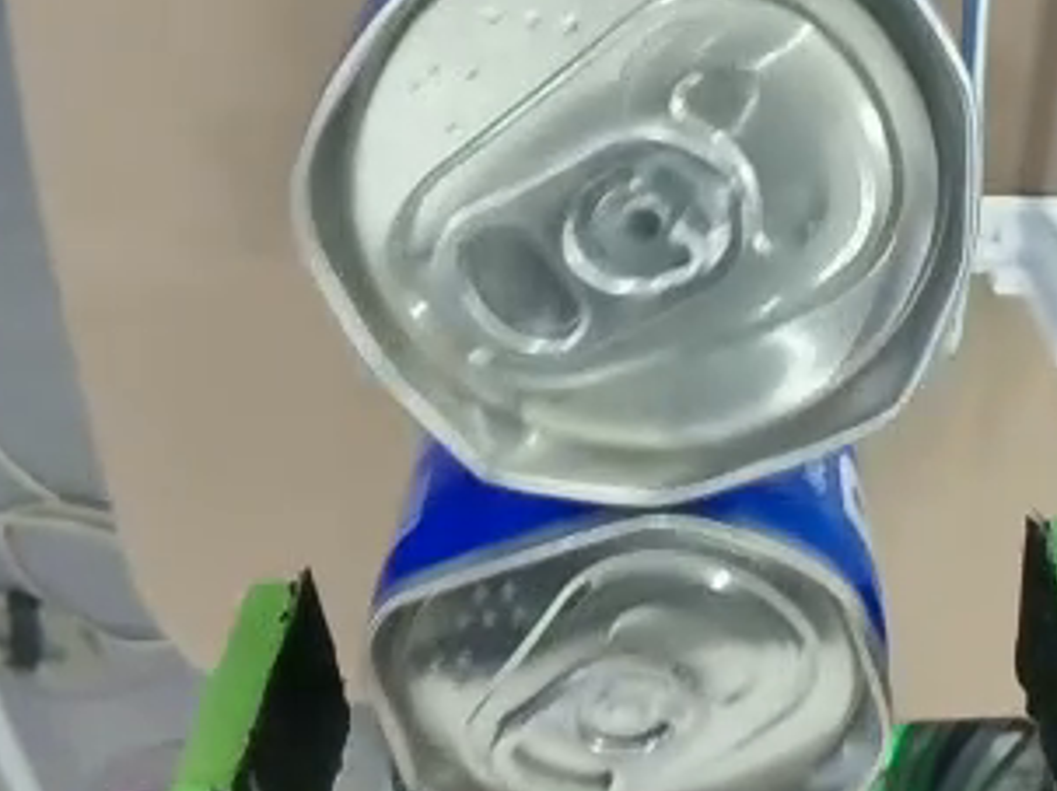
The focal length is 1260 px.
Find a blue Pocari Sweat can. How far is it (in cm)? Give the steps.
Position in the image: (600, 680)
Endpoints: (372, 650), (883, 659)
Apparent span = √((883 − 372)² + (659 − 650)²) = 511 px
Actual span ≈ 5.0 cm
Depth = focal length × actual span / apparent span = 1260 × 5.0 / 511 = 12.3 cm
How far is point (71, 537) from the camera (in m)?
1.48
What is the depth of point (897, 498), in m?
0.28
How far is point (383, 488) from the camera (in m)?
0.29
